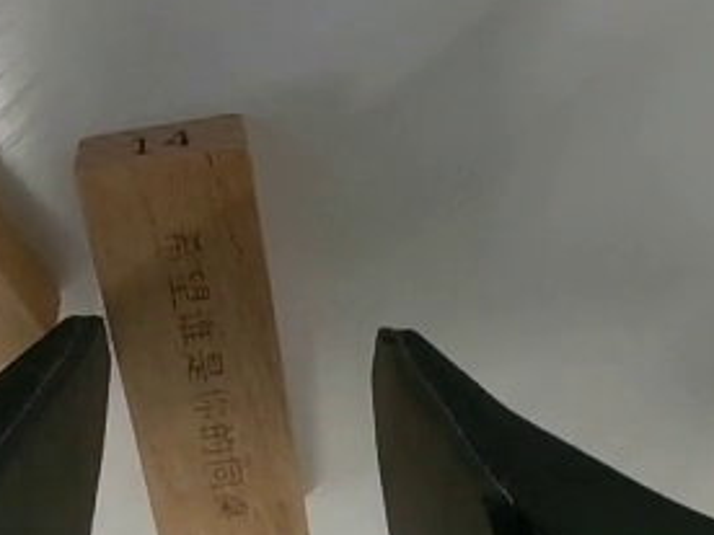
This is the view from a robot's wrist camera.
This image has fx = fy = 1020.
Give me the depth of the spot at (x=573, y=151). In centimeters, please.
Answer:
Roughly 16.1 cm
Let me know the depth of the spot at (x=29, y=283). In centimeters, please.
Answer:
Roughly 14.6 cm
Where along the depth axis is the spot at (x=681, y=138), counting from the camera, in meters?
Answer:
Roughly 0.163 m
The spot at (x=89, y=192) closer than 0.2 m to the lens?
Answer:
Yes
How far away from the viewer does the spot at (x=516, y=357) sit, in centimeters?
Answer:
Roughly 17.6 cm
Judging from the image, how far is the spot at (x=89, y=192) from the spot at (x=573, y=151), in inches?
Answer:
Roughly 2.9 in
